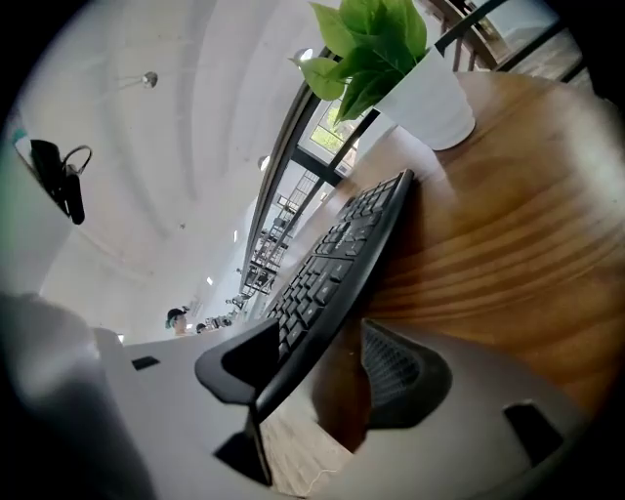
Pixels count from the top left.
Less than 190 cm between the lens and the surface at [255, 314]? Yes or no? Yes
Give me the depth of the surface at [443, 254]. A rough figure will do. 10 cm
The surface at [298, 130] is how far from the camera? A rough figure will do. 43 cm
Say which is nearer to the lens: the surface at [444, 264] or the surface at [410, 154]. The surface at [444, 264]
